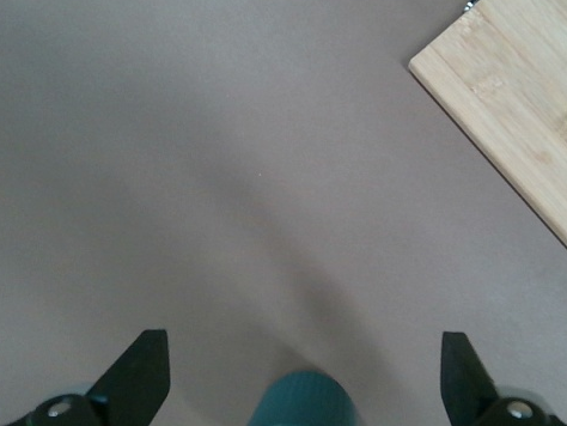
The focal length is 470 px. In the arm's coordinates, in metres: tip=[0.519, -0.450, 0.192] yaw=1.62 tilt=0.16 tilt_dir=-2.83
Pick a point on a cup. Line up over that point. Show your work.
Cup: at (300, 412)
Spot straight below the gripper: (332, 280)
Gap right in the picture ≈ -0.017 m
Gap up in the picture ≈ -0.071 m
Picture right, in the arm's axes = (cos(yaw), sin(yaw)) = (cos(1.62), sin(1.62)) = (-0.049, 0.999)
Picture up, in the arm's axes = (-sin(yaw), cos(yaw)) = (-0.999, -0.049)
Move = gap right × picture right + gap up × picture up = -0.017 × (-0.049, 0.999) + (-0.071) × (-0.999, -0.049) = (0.072, -0.014) m
Goal = tip + move = (0.519, -0.450) + (0.072, -0.014) = (0.591, -0.464) m
Length of the move = √(0.072² + (-0.014)²) = 0.073 m
Lined up before the move (within 0.02 m)? 0.073 ≥ 0.02, so no
